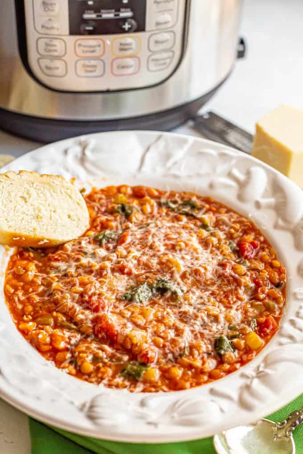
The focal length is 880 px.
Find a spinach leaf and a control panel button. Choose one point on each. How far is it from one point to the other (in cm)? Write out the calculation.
Spinach leaf: at (182, 206), depth ≈ 66.4 cm
Control panel button: at (126, 46), depth ≈ 66.4 cm
Gap in the image plane ≈ 12.9 cm
Depth gap = 66.4 - 66.4 = 0.0 cm
Total distance = √(gap in the image plane² + depth gap²) = √(12.9² + 0.0²) = 12.9 cm
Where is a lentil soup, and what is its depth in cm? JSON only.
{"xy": [149, 291], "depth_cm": 57.9}
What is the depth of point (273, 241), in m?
0.623
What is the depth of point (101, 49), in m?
0.661
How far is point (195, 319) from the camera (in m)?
0.564
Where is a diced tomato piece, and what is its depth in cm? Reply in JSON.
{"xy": [106, 327], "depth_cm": 55.2}
